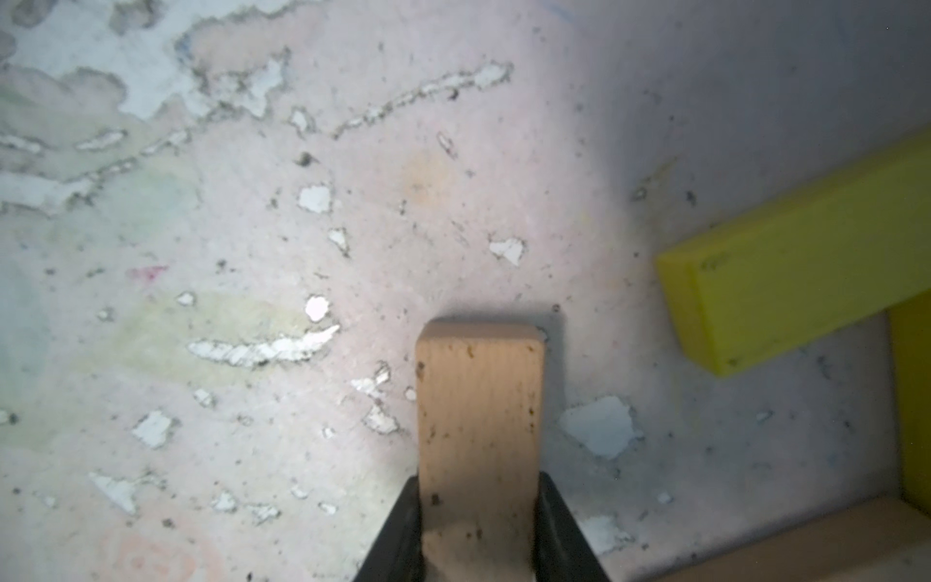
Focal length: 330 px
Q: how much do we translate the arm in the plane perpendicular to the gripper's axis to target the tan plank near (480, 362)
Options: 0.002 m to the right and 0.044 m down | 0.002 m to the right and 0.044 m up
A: 0.002 m to the right and 0.044 m up
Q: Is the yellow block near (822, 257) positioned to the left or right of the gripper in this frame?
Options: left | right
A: right
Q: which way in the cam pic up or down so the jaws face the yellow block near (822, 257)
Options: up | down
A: up
